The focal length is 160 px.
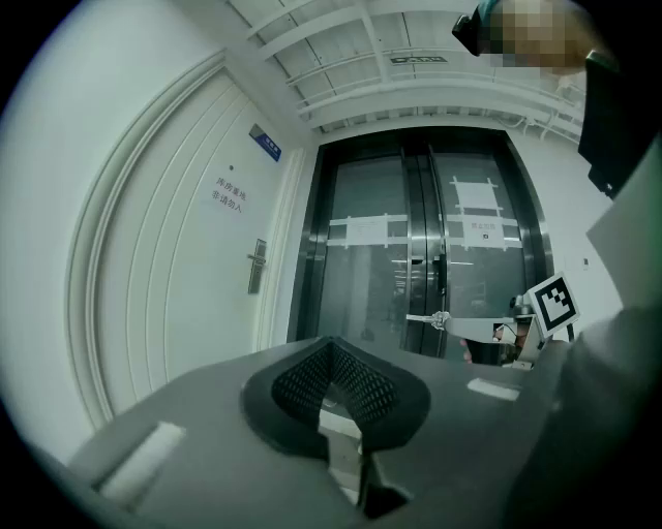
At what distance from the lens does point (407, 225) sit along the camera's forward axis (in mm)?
1032

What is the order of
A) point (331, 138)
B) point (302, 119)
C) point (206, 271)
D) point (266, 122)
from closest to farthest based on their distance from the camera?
1. point (206, 271)
2. point (266, 122)
3. point (302, 119)
4. point (331, 138)

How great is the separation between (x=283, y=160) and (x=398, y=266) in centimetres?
111.6

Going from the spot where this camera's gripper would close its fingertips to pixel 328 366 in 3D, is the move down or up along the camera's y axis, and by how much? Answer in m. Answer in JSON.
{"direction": "down", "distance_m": 0.019}

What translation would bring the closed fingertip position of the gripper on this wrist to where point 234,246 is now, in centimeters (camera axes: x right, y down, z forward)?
(-52.0, -13.0, 64.2)

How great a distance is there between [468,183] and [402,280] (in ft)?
3.033

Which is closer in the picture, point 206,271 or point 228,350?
point 206,271

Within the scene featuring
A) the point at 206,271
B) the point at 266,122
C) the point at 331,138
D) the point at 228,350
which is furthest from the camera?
the point at 331,138

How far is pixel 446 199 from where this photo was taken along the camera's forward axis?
0.934 metres

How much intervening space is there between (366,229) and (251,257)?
32.36 inches

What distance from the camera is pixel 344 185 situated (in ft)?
4.340

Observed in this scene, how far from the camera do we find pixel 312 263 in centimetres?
126.1

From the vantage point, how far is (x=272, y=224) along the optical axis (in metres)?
0.976

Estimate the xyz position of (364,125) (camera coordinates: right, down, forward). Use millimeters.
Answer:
(344, -1363, 1252)

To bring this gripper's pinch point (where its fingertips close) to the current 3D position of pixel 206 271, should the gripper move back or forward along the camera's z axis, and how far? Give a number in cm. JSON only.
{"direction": "forward", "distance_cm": 51.1}

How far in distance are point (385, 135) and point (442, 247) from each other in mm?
1132

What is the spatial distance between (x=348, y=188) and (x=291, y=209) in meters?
0.567

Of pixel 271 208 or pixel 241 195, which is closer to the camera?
pixel 241 195

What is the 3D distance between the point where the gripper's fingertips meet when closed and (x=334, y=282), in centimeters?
107.9

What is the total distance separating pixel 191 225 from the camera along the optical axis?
21.38 inches

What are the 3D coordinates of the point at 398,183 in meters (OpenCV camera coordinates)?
(0.552, -0.628, 1.123)

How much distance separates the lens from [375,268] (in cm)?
106.9

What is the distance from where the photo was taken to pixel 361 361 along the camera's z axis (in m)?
0.072

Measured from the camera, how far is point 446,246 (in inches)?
33.23

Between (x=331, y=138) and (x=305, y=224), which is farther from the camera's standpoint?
(x=331, y=138)

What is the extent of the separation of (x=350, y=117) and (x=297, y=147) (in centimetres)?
56.4

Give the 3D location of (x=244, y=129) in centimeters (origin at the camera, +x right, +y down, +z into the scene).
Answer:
(-49.8, -76.6, 67.5)
